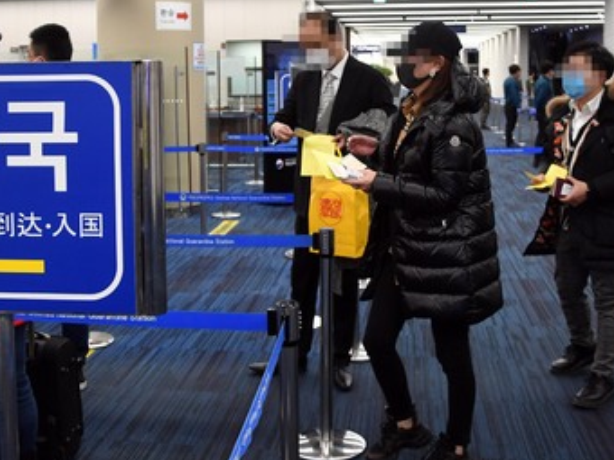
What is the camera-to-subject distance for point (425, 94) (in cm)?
311

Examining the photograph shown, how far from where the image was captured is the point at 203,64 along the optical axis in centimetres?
1000

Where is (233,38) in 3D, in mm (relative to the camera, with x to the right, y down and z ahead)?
(-1754, -4597, 22309)

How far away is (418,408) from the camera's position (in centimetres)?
405

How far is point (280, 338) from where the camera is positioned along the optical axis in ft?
6.93

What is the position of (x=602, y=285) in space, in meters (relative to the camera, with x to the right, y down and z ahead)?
(1.22, 0.23, 4.02)

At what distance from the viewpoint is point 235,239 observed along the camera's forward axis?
3.61m

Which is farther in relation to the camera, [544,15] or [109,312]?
[544,15]

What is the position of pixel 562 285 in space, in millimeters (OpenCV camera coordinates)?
(1121, 245, 4260)

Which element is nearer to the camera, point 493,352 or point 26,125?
point 26,125

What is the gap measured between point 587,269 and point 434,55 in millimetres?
1476

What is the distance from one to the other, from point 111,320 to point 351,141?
1747 millimetres

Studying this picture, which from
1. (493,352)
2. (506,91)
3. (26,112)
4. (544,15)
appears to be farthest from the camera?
(544,15)

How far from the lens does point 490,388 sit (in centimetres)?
434

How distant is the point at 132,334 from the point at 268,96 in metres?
5.94

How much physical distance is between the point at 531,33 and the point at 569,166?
1472 inches

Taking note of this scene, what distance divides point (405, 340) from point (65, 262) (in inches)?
149

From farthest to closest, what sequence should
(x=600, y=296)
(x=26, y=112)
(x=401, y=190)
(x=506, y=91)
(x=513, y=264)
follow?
(x=506, y=91) > (x=513, y=264) > (x=600, y=296) > (x=401, y=190) > (x=26, y=112)

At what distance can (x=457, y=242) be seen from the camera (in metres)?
3.01

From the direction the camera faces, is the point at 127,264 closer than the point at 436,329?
Yes

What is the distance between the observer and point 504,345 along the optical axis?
16.6 feet

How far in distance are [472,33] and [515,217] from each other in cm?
3440

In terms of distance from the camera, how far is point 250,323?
2189 mm
